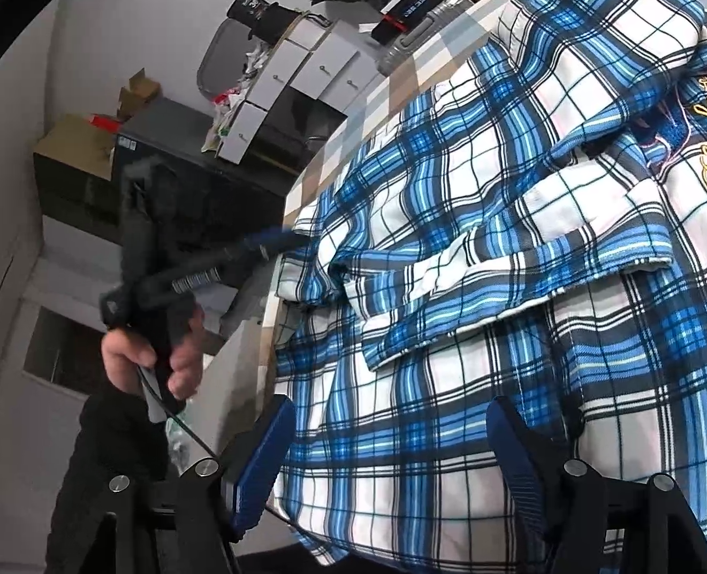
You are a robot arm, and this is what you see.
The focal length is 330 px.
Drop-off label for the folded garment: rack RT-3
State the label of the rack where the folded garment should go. RT-3
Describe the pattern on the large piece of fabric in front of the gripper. It has a plaid pattern of blue, white and black stripes crossing each other.
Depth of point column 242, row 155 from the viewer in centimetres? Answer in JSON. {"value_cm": 177.2}
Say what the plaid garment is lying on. A table with a checkered covering
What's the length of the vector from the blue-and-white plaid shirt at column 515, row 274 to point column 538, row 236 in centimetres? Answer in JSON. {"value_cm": 2.6}
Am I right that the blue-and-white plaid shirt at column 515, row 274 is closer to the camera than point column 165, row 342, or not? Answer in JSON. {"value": true}
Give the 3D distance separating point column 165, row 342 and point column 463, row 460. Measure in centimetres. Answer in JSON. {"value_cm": 23.1}
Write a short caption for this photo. A gripper's jaws reach toward a rumpled plaid garment on a table while a person's hand holds a black device nearby.
